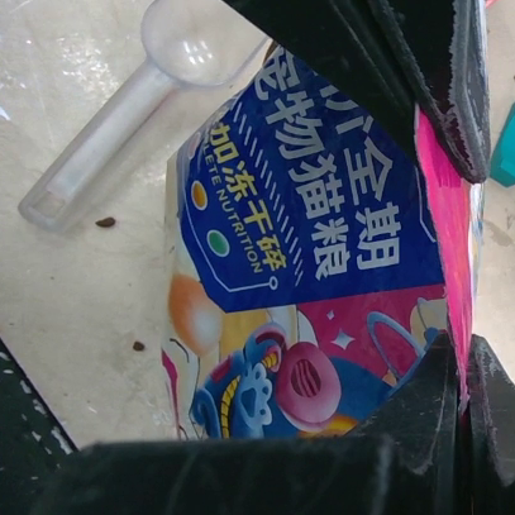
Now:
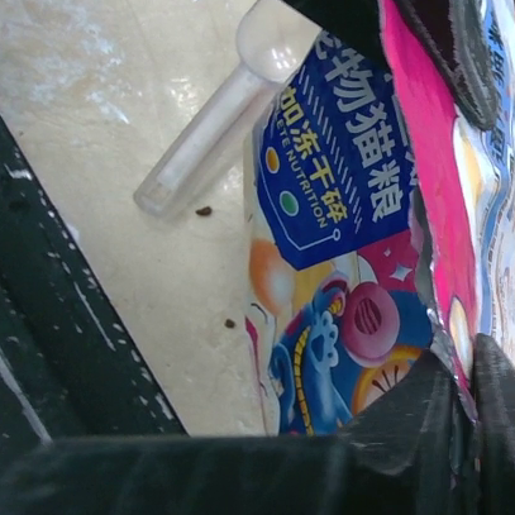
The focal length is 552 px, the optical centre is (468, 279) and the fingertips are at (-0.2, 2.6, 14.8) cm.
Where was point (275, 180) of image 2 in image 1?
[202, 217]
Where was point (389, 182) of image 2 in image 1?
[335, 240]
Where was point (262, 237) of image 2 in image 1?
[185, 273]
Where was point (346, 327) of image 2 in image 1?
[281, 384]
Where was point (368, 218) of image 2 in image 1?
[311, 273]
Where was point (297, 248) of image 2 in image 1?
[227, 289]
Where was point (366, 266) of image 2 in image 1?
[306, 324]
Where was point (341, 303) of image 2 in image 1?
[276, 357]
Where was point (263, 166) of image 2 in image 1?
[188, 200]
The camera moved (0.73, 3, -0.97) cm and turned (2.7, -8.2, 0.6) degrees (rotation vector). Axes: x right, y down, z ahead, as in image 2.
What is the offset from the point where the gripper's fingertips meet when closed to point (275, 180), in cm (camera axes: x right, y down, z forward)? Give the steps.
In image 1: (202, 217)
Lens distortion: small
Corrected for the turn = (202, 217) rotated by (-2.7, 8.2, -0.6) degrees = (294, 248)
Shift in y = 248 - 180 = 68 px
Pixels from centre = 248 - 279 = -31 px
Depth = (focal length × move down - pixels from centre × move ahead) / shift = (552 × 3 - (-31) × (-0.97)) / 68 = (1656 - 30.07) / 68 = 1625.93 / 68 = 23.9 cm
Right of the camera = (x - centre x) × depth / focal length = (275 - 468) × 23.9 / 552 = -8.4 cm
Down from the camera = (y - centre y) × depth / focal length = (180 - 279) × 23.9 / 552 = -4.3 cm
Offset = (right, down, depth) - fingertips = (-8.4, -4.3, 23.9) - (-0.2, 2.6, 14.8) = (-8.2, -6.9, 9.1) cm
Would the fingertips close on that exact spot? no
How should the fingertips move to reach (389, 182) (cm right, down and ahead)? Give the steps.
In image 1: (335, 240)
Lens distortion: small
Corrected for the turn = (335, 240) rotated by (-2.7, 8.2, -0.6) degrees = (416, 268)
Shift in y = 268 - 182 = 86 px
Pixels from centre = 268 - 279 = -11 px
Depth = (focal length × move down - pixels from centre × move ahead) / shift = (552 × 3 - (-11) × (-0.97)) / 86 = (1656 - 10.67) / 86 = 1645.33 / 86 = 19.1 cm
Right of the camera = (x - centre x) × depth / focal length = (389 - 468) × 19.1 / 552 = -2.7 cm
Down from the camera = (y - centre y) × depth / focal length = (182 - 279) × 19.1 / 552 = -3.4 cm
Offset = (right, down, depth) - fingertips = (-2.7, -3.4, 19.1) - (-0.2, 2.6, 14.8) = (-2.5, -6.0, 4.3) cm
Would the fingertips close on that exact spot? no
